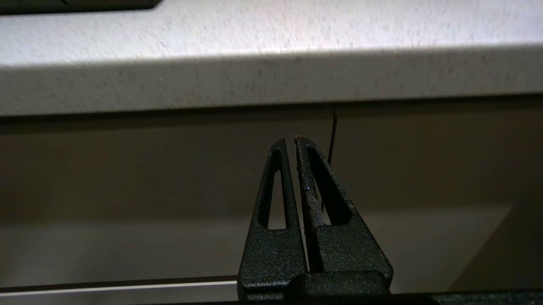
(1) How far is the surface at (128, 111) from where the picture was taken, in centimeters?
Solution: 21.2 centimeters
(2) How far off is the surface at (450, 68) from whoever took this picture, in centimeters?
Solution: 19.3 centimeters
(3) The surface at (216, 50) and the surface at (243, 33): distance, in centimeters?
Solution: 3.6 centimeters
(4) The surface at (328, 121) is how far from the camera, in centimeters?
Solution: 22.8 centimeters
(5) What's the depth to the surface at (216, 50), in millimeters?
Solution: 190 millimeters
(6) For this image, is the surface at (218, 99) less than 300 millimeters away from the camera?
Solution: yes
